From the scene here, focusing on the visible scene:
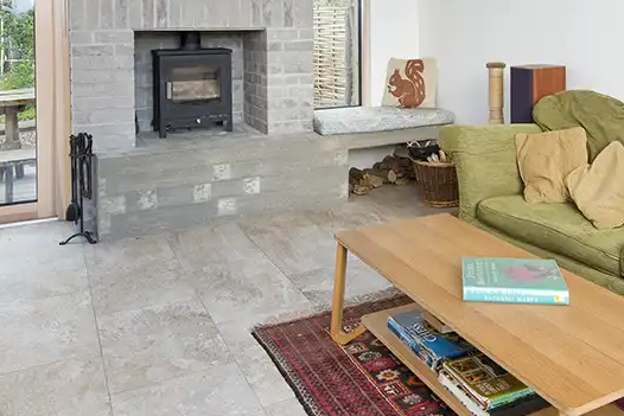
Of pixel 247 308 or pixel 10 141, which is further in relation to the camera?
pixel 10 141

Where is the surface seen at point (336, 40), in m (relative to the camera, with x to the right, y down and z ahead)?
(0.20, -1.31, 5.51)

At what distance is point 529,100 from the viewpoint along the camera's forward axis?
382cm

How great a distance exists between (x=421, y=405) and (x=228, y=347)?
861 millimetres

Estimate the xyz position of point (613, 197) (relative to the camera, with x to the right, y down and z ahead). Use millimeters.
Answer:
(1325, -47, 2988)

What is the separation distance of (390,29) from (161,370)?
12.0ft

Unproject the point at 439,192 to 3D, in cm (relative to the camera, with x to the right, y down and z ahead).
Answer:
(89, -11, 483)

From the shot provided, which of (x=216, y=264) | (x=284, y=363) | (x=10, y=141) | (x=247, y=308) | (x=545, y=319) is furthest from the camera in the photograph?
(x=10, y=141)

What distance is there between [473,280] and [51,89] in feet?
11.3

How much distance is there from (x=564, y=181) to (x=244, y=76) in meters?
2.74

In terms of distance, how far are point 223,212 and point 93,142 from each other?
888mm

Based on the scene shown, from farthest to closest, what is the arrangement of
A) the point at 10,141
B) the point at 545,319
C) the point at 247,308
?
the point at 10,141 > the point at 247,308 > the point at 545,319

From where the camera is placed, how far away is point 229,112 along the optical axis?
200 inches

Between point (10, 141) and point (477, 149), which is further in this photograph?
point (10, 141)

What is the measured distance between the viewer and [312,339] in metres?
2.87

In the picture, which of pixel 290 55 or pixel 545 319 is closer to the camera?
pixel 545 319

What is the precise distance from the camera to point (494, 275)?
7.00 ft

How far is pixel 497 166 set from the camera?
3.47 metres

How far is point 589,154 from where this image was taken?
11.1 feet

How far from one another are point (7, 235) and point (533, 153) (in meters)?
3.09

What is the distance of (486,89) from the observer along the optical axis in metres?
4.85

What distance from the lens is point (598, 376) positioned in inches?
63.0

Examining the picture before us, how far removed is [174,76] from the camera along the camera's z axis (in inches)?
191
